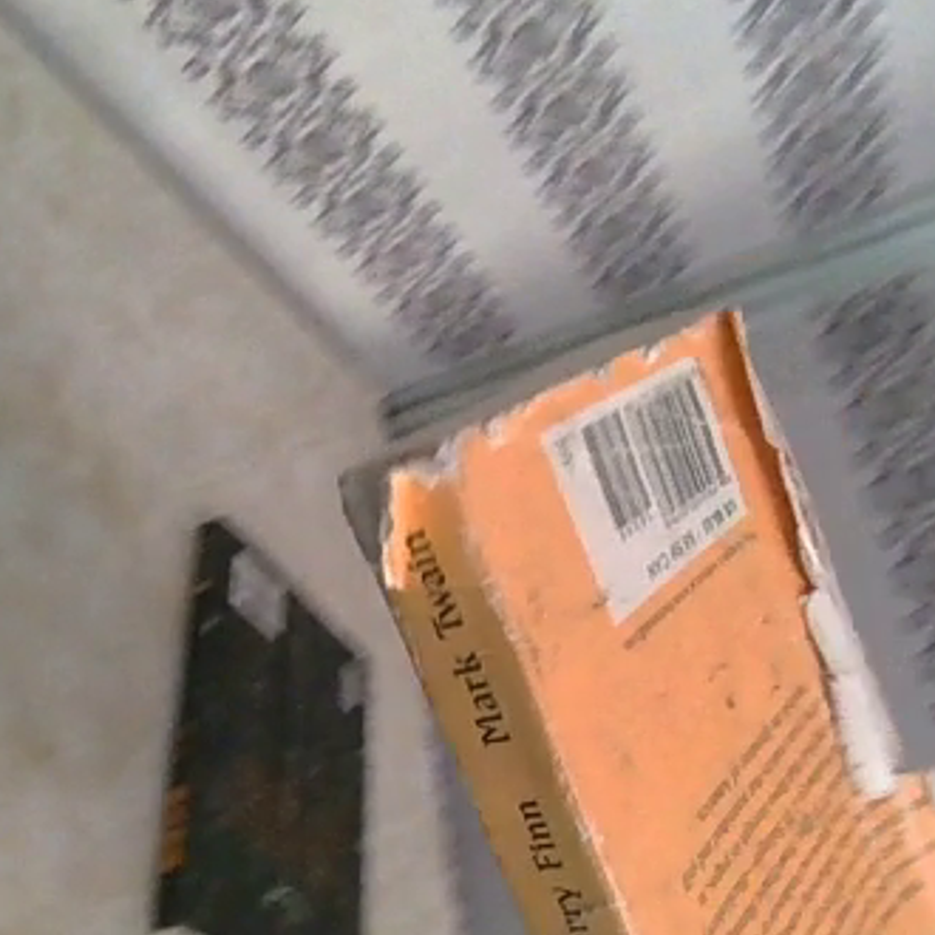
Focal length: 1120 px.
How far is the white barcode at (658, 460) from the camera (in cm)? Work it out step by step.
Actual span: about 2.2 cm
Opposite edges: (635, 399), (680, 518)
Span in the image = sqrt((680 - 635)^2 + (518 - 399)^2) = 127 px
Distance = focal length * actual span / span in the image = 1120 * 2.2 / 127 = 19.4 cm
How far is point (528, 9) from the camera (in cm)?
58.2
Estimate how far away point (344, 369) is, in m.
0.798
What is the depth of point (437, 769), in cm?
75.2
